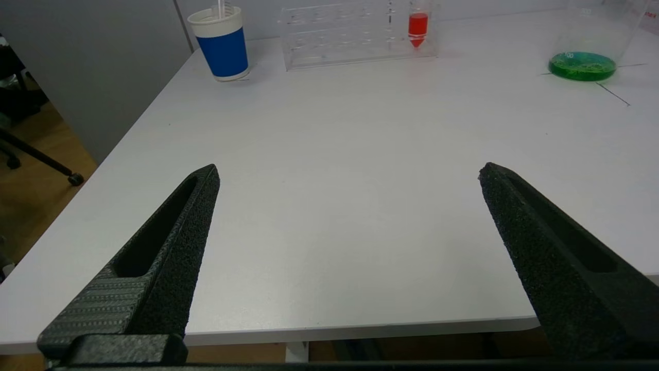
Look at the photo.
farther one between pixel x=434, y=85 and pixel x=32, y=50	Pixel x=32, y=50.
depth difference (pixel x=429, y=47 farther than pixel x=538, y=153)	20.2 cm.
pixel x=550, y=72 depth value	43.6 cm.
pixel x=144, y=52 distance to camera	75.9 cm.
